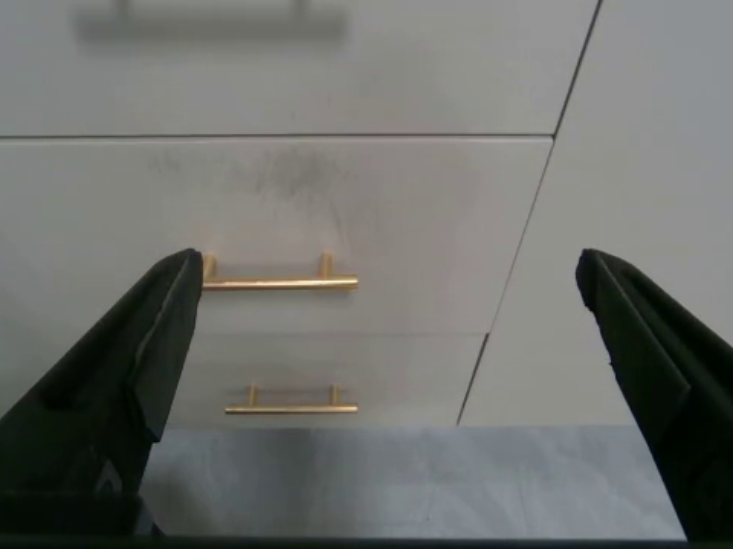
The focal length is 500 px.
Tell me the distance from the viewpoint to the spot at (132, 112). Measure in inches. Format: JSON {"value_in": 11.5}
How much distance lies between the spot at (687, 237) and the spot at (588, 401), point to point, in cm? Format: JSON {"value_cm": 32.5}
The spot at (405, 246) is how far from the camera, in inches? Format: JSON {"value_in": 15.7}
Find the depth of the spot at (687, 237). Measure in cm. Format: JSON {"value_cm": 40.5}
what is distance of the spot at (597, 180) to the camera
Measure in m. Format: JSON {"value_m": 0.354}
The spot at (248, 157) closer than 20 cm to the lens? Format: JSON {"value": false}
